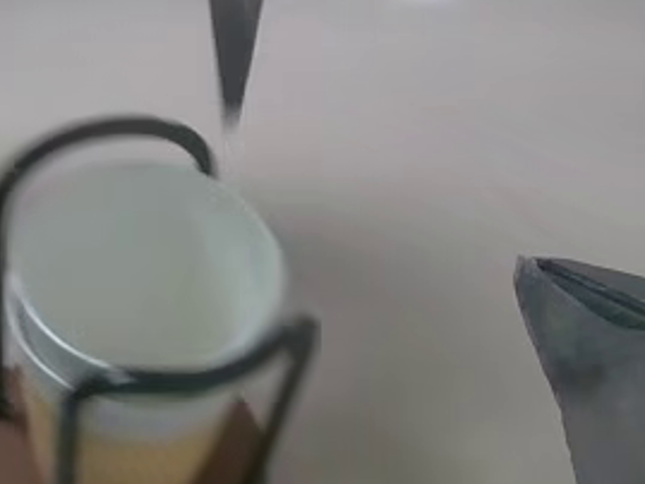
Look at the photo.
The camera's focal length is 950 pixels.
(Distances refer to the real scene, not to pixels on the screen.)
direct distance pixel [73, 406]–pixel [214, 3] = 0.097 m
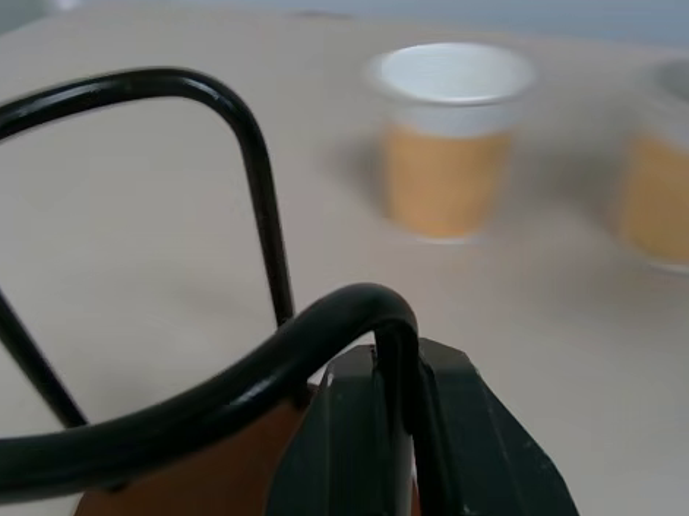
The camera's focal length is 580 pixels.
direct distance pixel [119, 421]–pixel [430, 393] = 0.038 m
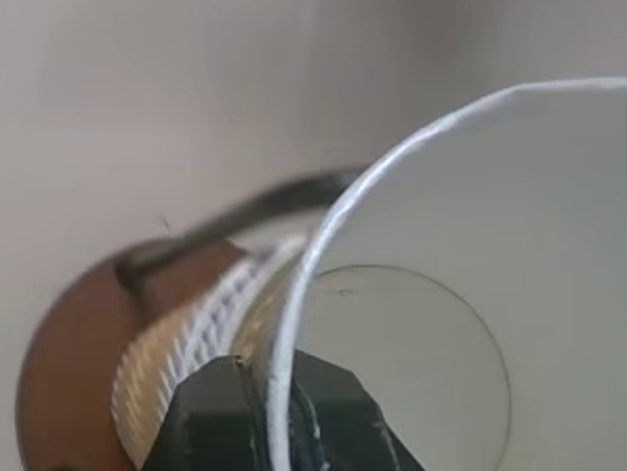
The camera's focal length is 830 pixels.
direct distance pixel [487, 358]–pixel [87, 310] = 0.130 m
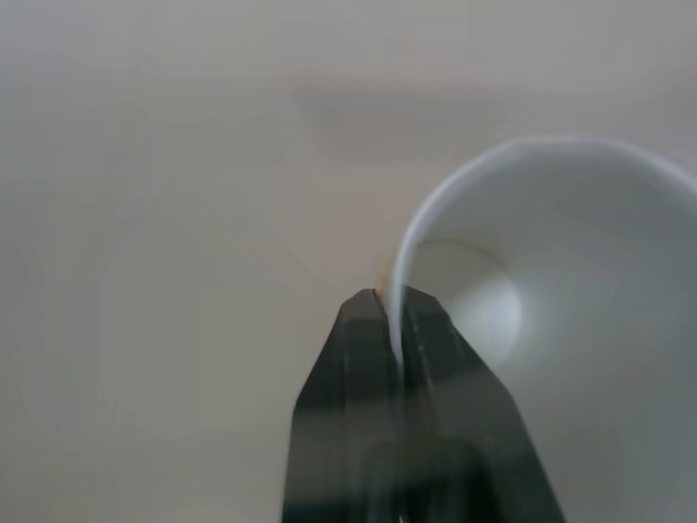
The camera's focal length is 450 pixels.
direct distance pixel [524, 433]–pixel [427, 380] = 0.016 m
